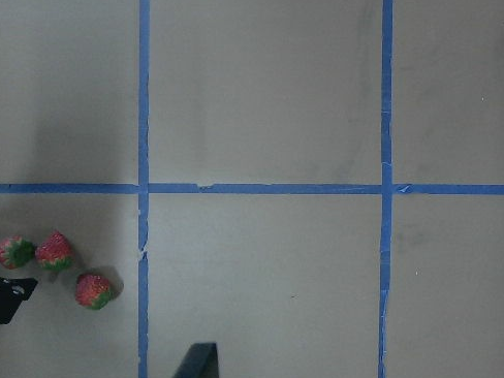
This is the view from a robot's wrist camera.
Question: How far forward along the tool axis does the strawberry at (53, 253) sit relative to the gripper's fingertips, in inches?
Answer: 11 inches

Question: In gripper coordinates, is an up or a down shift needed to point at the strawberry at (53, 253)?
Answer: Down

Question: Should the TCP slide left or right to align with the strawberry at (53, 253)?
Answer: Left

